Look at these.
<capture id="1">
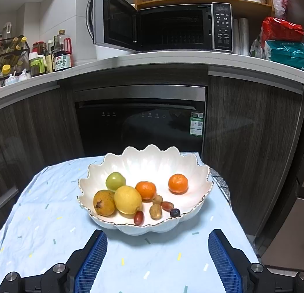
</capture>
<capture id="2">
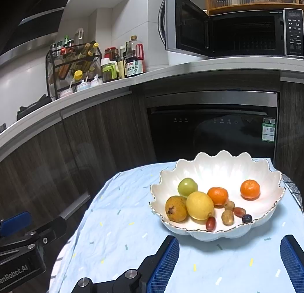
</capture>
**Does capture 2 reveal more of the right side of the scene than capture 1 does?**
no

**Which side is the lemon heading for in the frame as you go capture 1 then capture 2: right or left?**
right

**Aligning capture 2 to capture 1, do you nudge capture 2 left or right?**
left

